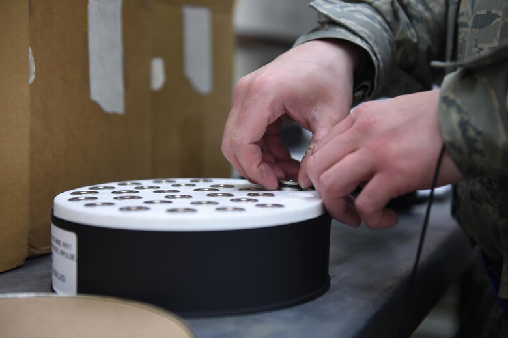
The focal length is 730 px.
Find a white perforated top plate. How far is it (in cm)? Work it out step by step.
Position in the image: (186, 206)
Opposite edges: (55, 204), (323, 208)
Size in pixels = sqrt((323 - 55)^2 + (208 - 204)^2) = 268 px
True size ≈ 18.7 cm
Distance = focal length * true size / size in pixels = 730 * 18.7 / 268 = 50.9 cm
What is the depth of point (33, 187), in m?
0.60
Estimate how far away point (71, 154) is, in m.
0.64
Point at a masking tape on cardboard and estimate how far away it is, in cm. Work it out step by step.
Position in the image: (198, 47)
Opposite edges: (195, 6), (201, 94)
Size in pixels = sqrt((201 - 195)^2 + (94 - 6)^2) = 88 px
True size ≈ 10.1 cm
Distance = focal length * true size / size in pixels = 730 * 10.1 / 88 = 83.8 cm
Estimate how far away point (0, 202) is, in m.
0.56
